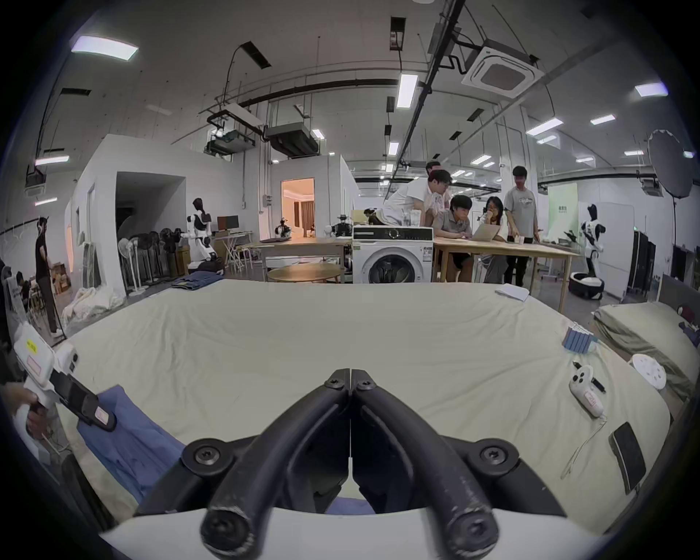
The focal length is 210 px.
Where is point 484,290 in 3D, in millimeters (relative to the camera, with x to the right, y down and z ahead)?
(650, 47, 867)

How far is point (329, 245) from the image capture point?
5.107 feet

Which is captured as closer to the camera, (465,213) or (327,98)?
(465,213)

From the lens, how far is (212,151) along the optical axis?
169.31 inches

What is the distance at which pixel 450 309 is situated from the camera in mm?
671

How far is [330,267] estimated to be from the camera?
6.700ft

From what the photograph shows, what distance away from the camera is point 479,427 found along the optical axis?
0.228 m

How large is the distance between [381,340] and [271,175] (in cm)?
701.5

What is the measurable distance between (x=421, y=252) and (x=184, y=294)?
1.488m

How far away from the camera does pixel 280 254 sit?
162.1 centimetres

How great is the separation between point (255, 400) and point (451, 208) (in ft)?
7.794

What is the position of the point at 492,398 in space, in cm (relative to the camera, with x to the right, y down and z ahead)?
(25.9, 21.4, 27.6)

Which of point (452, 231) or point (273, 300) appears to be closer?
point (273, 300)

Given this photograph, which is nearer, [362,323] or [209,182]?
[362,323]

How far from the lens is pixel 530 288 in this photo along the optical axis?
1986mm

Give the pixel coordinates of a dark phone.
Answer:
[627, 457]

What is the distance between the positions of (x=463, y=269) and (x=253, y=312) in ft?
6.933

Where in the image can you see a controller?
[586, 394]

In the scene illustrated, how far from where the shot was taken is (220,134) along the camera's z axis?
12.793 ft
